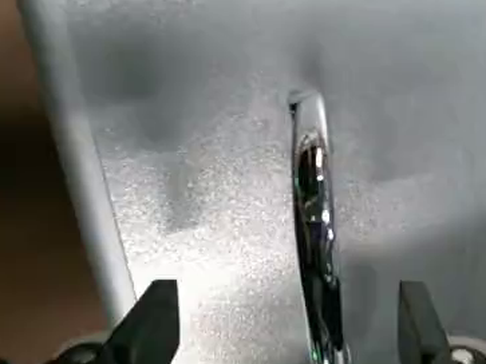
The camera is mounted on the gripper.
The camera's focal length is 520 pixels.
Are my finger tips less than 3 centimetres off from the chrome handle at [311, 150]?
nope
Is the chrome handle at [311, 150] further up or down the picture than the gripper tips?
up
